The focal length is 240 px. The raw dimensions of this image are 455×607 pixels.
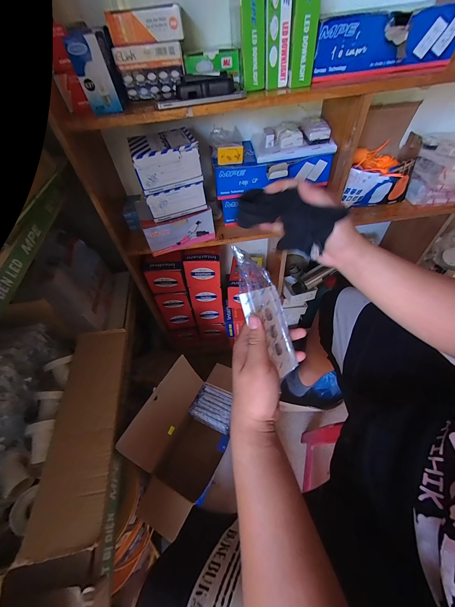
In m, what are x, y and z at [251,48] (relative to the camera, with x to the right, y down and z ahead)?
(0.043, -0.461, 0.428)

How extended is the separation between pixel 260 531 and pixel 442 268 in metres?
1.018

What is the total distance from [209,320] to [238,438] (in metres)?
0.774

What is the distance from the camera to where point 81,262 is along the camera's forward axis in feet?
2.345

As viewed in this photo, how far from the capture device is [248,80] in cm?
46.7

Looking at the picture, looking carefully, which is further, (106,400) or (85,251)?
(85,251)

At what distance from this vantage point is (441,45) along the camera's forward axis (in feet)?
1.496

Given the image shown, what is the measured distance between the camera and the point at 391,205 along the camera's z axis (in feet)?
2.314

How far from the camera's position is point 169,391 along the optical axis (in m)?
0.698

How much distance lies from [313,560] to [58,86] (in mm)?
798

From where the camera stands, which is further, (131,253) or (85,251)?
(85,251)

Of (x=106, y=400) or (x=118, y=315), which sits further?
(x=118, y=315)

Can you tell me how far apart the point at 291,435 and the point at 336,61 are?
1088 mm

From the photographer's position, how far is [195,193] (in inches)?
22.57

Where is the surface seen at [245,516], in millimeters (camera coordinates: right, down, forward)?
(18, 212, 236)

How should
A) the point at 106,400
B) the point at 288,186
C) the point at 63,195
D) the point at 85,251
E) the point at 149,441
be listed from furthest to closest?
the point at 85,251 → the point at 149,441 → the point at 63,195 → the point at 106,400 → the point at 288,186

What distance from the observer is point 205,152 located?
655mm

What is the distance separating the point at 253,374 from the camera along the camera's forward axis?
0.850 feet

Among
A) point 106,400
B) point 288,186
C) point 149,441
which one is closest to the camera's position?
point 288,186

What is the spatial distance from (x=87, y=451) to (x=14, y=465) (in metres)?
0.119

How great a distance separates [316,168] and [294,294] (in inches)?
16.51

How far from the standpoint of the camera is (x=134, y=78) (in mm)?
459

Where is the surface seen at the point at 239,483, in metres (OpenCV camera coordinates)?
(0.013, 0.188, 0.247)
